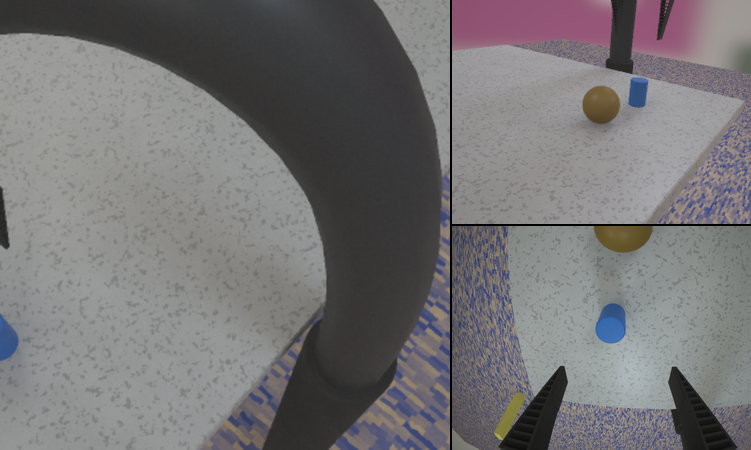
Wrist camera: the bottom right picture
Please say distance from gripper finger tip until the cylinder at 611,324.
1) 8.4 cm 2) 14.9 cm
1) 8.4 cm
